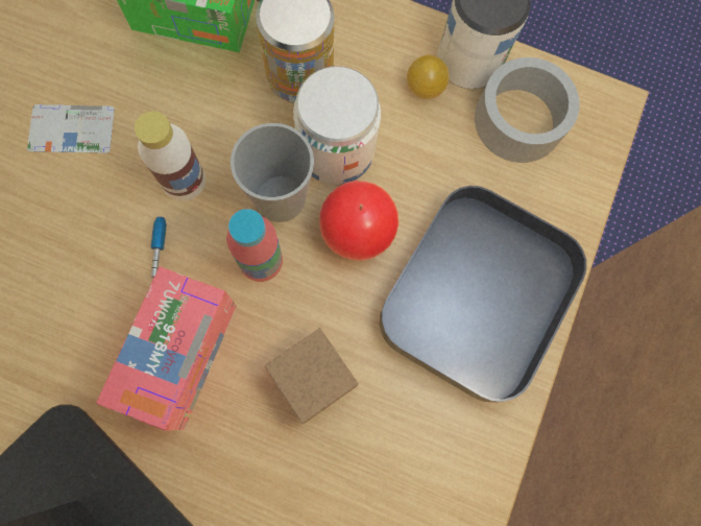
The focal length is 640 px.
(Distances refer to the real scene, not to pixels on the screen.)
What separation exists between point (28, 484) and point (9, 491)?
0.67 inches

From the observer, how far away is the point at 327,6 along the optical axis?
1.984 ft

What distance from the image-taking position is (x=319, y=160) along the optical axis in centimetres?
61.8

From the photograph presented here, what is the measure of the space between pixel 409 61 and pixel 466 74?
0.240ft

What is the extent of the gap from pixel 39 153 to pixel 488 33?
47.6 centimetres

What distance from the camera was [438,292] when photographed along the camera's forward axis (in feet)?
2.14

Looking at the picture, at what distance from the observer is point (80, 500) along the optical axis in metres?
0.59

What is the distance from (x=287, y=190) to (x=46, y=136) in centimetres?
26.3

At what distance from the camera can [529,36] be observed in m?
1.50

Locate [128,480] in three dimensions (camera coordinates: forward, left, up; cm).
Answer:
(59.2, 20.5, -20.1)

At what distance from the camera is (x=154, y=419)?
541 millimetres

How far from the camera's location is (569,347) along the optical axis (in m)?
1.24

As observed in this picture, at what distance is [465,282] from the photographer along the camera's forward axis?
0.66m

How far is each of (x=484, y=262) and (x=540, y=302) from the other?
0.228 feet

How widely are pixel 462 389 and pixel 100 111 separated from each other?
47.9 cm

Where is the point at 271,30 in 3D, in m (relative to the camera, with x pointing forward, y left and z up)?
(0.596, 0.073, 0.216)

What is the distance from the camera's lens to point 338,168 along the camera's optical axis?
0.63m

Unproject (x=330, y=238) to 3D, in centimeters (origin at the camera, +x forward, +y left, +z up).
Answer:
(61.2, 1.9, 2.4)
